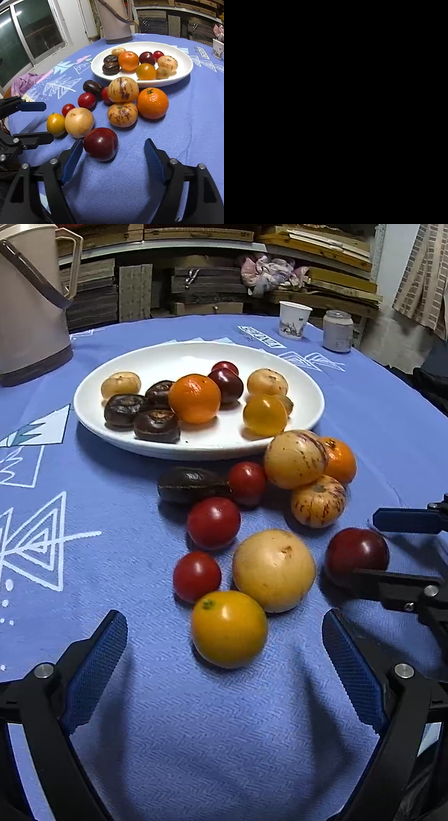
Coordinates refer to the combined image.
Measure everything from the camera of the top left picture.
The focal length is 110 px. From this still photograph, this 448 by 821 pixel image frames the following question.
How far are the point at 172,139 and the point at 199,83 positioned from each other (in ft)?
0.529

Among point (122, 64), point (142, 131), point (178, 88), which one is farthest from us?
point (122, 64)

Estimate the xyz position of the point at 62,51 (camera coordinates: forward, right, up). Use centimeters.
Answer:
(113.7, -66.9, 81.6)

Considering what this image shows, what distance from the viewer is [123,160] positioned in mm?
118

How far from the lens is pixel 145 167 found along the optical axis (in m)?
0.106

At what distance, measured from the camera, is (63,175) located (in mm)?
61

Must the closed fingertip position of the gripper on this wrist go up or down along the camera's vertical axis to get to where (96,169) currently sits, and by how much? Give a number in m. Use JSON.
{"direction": "down", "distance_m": 0.033}

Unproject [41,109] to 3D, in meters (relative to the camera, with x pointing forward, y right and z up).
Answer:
(0.172, -0.136, 0.005)

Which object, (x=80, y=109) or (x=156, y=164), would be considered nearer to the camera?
(x=156, y=164)

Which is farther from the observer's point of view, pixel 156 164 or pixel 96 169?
pixel 96 169

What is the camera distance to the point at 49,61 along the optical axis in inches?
41.62

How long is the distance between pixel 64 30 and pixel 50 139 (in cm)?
160.4

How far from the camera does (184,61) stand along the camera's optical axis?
0.643 ft

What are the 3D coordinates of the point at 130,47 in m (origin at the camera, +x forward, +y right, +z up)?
(0.311, 0.061, 0.219)

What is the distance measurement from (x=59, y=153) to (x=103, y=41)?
2.243ft

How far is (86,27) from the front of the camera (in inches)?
46.96

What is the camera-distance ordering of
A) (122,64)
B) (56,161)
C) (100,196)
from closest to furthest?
1. (56,161)
2. (100,196)
3. (122,64)

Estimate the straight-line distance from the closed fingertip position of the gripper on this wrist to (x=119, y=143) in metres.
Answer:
0.010

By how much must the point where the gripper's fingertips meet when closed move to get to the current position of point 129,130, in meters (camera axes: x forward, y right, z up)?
(0.015, 0.021, 0.012)

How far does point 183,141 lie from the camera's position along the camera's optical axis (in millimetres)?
112

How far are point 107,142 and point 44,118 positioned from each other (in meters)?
0.178

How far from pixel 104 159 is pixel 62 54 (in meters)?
1.487

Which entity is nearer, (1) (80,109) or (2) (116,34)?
(1) (80,109)

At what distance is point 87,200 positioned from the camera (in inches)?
3.52

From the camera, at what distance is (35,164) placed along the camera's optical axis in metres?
0.130

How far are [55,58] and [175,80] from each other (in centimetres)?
143.3

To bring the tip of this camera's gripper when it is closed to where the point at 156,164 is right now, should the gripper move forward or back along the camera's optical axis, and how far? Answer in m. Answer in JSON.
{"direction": "back", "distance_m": 0.051}
